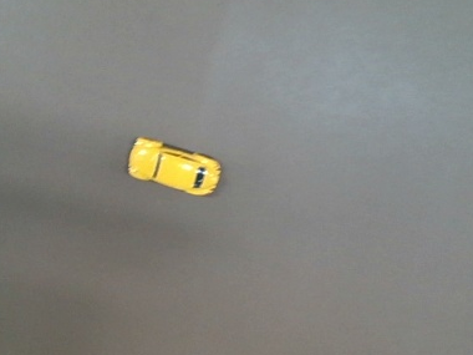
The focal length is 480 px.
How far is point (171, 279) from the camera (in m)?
0.610
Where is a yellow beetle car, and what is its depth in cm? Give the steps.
Location: (181, 170)
Edge pixels: (129, 154), (218, 180)
Apparent size = sqrt((218 - 129)^2 + (180 - 154)^2) = 93 px
Physical size ≈ 10.4 cm
Depth = focal length * physical size / apparent size = 480 * 10.4 / 93 = 53.7 cm
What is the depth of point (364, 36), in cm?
52.0
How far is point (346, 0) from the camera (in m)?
0.513
